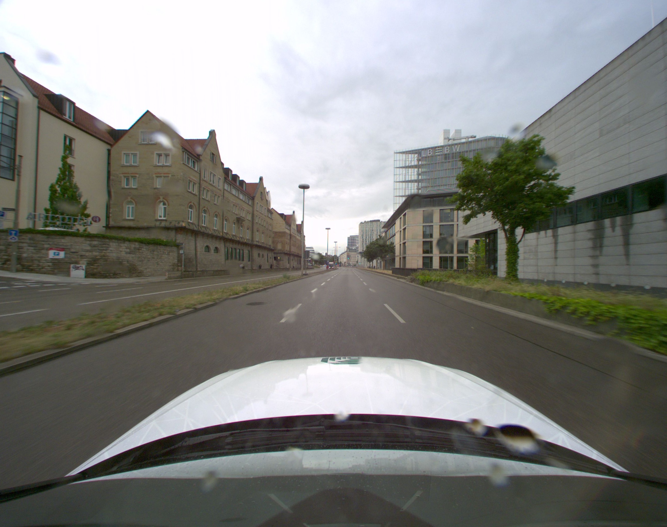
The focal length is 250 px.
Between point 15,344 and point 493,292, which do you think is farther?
point 493,292

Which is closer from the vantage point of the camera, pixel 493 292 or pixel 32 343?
pixel 32 343

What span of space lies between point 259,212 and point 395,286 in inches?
1891

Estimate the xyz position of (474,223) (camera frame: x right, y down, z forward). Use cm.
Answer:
(1547, -433, 2839)

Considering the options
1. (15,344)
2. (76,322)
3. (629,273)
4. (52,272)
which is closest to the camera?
(15,344)

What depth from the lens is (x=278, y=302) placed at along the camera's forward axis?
9.88m

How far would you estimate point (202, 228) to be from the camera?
36379 millimetres

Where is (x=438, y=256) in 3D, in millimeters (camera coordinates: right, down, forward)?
(23356, -1308, 58352)

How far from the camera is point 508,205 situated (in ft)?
45.7

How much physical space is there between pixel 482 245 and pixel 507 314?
3556 centimetres

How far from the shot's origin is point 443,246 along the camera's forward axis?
2298 inches

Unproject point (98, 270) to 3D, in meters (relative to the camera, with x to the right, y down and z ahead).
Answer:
(-20.69, 0.75, 21.57)

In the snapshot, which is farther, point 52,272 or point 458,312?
point 52,272

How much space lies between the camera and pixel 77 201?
80.5ft

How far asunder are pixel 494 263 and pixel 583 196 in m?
12.0

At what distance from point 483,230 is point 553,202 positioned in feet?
44.8

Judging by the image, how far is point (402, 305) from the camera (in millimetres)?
8961

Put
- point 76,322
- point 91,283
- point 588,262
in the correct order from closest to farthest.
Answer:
point 76,322 < point 588,262 < point 91,283

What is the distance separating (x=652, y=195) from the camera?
15496 millimetres

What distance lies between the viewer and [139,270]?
25409mm

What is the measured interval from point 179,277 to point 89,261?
266 inches

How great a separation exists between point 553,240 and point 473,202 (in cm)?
732

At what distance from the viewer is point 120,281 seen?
2100 centimetres
